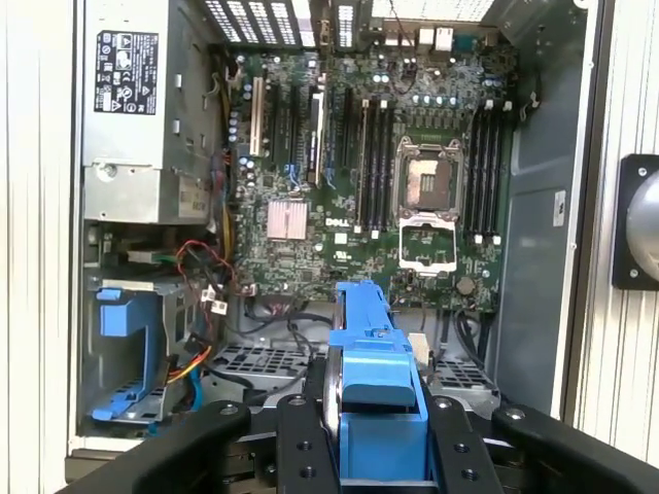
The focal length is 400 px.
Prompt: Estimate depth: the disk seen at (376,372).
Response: 3.9 inches

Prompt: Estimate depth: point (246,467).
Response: 3.8 inches

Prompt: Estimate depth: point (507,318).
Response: 17.6 inches

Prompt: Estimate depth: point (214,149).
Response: 17.4 inches

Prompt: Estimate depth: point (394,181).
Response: 18.2 inches

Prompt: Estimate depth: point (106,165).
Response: 12.8 inches

